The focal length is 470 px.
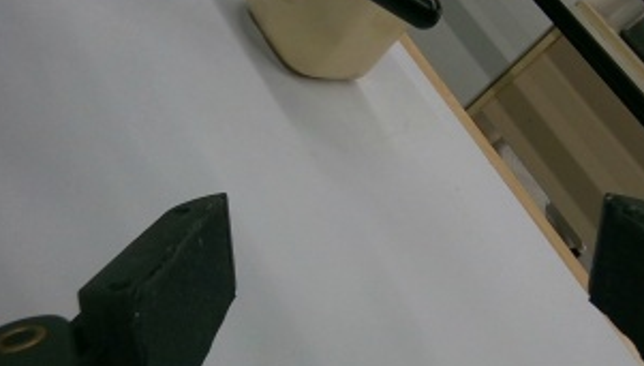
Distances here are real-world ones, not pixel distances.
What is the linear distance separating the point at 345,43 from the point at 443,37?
1314mm

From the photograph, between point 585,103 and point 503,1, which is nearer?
point 585,103

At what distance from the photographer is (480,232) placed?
0.324 m

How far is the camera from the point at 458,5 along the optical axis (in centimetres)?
143.6

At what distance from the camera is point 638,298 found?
0.251ft

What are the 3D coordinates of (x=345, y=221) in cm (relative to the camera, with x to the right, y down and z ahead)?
(1.3, 2.0, 24.5)

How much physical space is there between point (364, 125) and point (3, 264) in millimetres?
224

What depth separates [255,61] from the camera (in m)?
0.288

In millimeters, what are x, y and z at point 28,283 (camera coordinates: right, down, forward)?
(-85, 29, 144)

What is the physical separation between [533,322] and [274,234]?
194 mm

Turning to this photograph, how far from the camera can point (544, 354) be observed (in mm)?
276

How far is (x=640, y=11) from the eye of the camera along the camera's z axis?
1629 millimetres

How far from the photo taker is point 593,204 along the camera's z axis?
50.55 inches

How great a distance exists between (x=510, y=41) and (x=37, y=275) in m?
1.440

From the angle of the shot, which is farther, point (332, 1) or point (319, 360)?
point (332, 1)

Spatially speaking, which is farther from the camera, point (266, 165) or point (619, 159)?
point (619, 159)

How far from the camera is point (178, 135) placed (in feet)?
0.704
